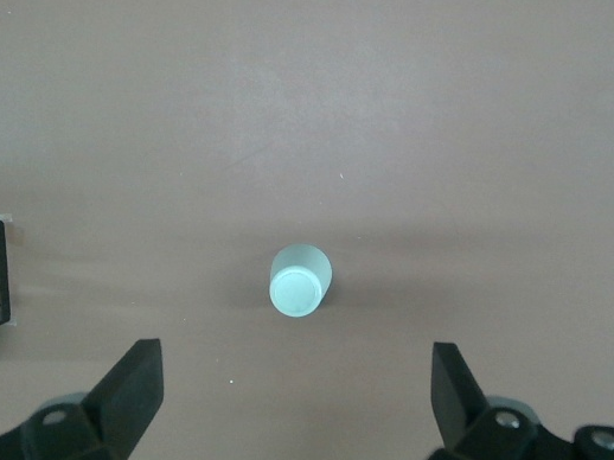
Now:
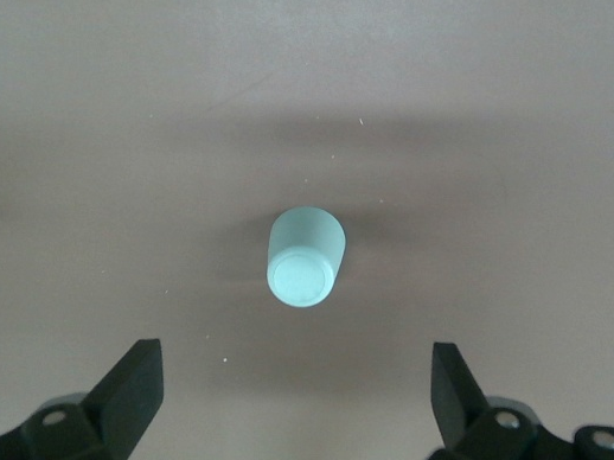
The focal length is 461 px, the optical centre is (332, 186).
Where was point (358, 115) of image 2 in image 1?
[339, 171]
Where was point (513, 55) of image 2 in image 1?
[452, 124]
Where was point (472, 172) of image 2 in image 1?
[429, 213]
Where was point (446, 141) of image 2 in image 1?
[407, 190]
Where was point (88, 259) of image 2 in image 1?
[121, 292]
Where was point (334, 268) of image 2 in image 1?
[323, 286]
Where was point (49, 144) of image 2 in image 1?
[99, 197]
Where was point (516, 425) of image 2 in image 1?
on the gripper
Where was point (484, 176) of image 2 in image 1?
[438, 216]
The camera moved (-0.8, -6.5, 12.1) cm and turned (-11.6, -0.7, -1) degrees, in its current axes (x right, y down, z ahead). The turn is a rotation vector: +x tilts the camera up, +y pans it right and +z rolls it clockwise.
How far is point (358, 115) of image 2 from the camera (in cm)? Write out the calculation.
Same point in image 1: (339, 171)
Lens distortion: small
Without the rotation = (339, 171) rotated by (11.6, 0.7, 1) degrees = (346, 76)
Disparity in y = 76 - 115 = -39 px
Pixels from centre = 76 - 186 = -110 px
Depth = (focal length * move down - pixels from centre * move ahead) / disparity = (461 * (-6.5) - (-110) * 12.1) / (-39) = (-2996.5 - (-1331)) / (-39) = -1665.5 / (-39) = 42.7 cm
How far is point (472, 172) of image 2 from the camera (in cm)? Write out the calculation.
Same point in image 1: (429, 213)
Lens distortion: small
Without the rotation = (429, 213) rotated by (11.6, 0.7, 1) degrees = (436, 121)
Disparity in y = 121 - 172 = -51 px
Pixels from centre = 121 - 186 = -65 px
Depth = (focal length * move down - pixels from centre * move ahead) / disparity = (461 * (-6.5) - (-65) * 12.1) / (-51) = (-2996.5 - (-786.5)) / (-51) = -2210 / (-51) = 43.3 cm
